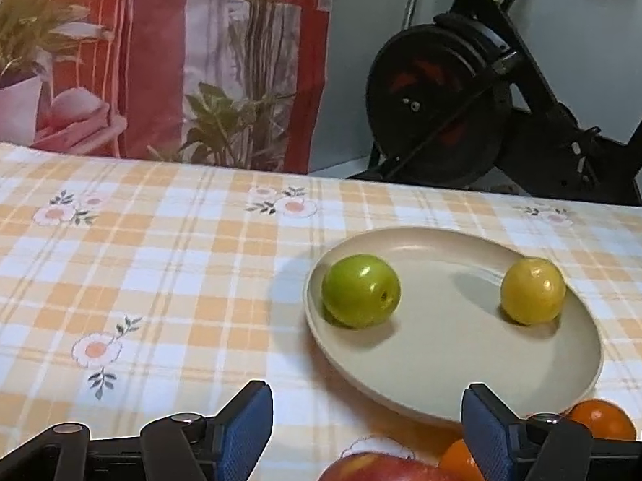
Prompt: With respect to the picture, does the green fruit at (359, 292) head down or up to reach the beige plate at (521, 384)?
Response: down

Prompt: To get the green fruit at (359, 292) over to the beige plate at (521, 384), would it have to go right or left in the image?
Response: right

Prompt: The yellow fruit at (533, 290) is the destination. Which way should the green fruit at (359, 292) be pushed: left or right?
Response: right

